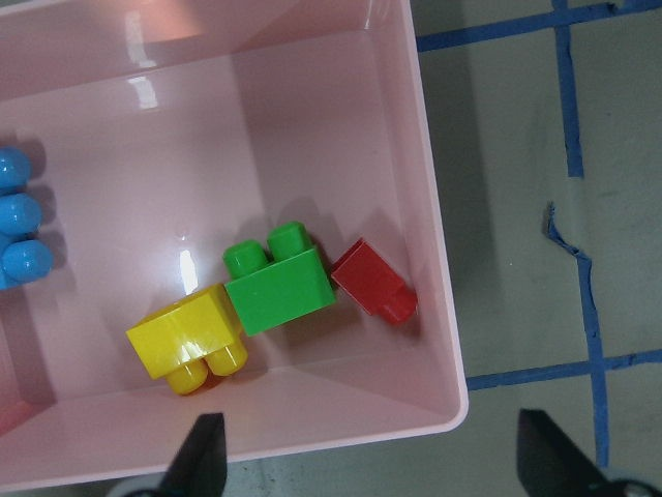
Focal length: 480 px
For the yellow block near [199, 328], what's the left/right correction for the gripper?
[A] right: 100 mm [B] left: 100 mm

B

By how much, and which way, is the green block near [272, 292] off to the side of the gripper?
[A] right: 51 mm [B] left: 51 mm

B

fingertips to the green block near [272, 292], forward component along the gripper's axis only?
[A] 152 mm [B] 232 mm

A

